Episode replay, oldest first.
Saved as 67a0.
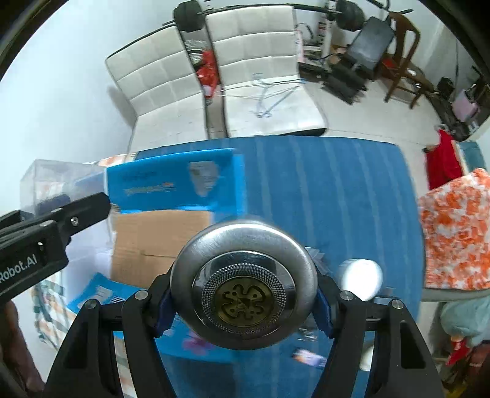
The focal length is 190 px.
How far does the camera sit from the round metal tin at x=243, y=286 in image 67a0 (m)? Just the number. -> 0.078
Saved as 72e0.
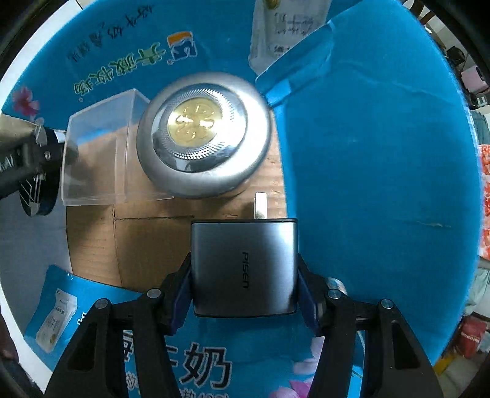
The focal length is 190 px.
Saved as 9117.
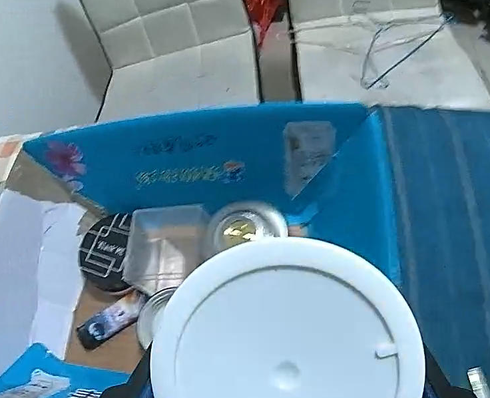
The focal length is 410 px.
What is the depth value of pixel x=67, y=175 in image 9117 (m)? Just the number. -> 0.325
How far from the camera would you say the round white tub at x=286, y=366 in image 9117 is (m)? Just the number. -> 0.086
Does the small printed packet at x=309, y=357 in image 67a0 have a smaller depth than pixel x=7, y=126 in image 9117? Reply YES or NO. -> YES
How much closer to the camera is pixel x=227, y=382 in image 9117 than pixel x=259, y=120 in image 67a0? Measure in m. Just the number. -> 0.575
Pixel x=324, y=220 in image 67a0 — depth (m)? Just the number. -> 0.305
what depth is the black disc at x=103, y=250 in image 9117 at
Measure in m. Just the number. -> 0.345
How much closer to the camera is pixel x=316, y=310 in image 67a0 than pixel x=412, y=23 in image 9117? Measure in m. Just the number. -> 0.786
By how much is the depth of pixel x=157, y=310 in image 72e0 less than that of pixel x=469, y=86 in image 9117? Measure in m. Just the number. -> 0.676
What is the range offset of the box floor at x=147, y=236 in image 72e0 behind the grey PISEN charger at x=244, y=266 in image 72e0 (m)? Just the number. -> 0.067
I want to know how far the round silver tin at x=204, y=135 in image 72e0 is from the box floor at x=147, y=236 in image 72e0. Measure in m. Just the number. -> 0.119
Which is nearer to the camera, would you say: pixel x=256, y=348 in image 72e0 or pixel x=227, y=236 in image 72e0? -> pixel x=227, y=236 in image 72e0
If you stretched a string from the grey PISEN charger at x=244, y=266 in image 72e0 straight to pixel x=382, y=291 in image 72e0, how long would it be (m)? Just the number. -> 0.075
